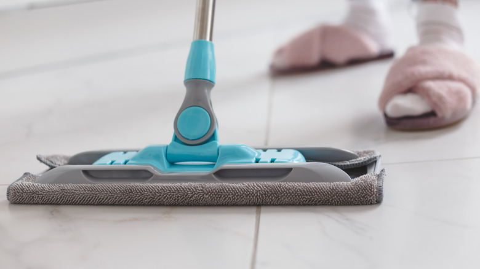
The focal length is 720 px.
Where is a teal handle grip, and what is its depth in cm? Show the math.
Location: (200, 61)
Edges: (200, 78), (202, 40)
Size in the image = sqrt((202 - 200)^2 + (78 - 40)^2) = 38 px
True size ≈ 4.4 cm
Distance = focal length * true size / size in the image = 720 * 4.4 / 38 = 83.4 cm
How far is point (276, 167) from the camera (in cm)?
76.7
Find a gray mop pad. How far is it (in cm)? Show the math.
Location: (200, 190)
Edges: (7, 190), (382, 187)
Size in the image = sqrt((382 - 7)^2 + (190 - 187)^2) = 375 px
True size ≈ 39.7 cm
Distance = focal length * true size / size in the image = 720 * 39.7 / 375 = 76.2 cm
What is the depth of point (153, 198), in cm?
76.8
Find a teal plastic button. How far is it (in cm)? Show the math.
Location: (193, 123)
Edges: (182, 135), (205, 110)
Size in the image = sqrt((205 - 182)^2 + (135 - 110)^2) = 34 px
True size ≈ 3.8 cm
Distance = focal length * true size / size in the image = 720 * 3.8 / 34 = 80.5 cm
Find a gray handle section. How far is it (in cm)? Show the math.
Location: (197, 100)
Edges: (194, 144), (199, 79)
Size in the image = sqrt((199 - 194)^2 + (144 - 79)^2) = 65 px
True size ≈ 7.3 cm
Distance = focal length * true size / size in the image = 720 * 7.3 / 65 = 80.9 cm
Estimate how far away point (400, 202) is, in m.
0.75
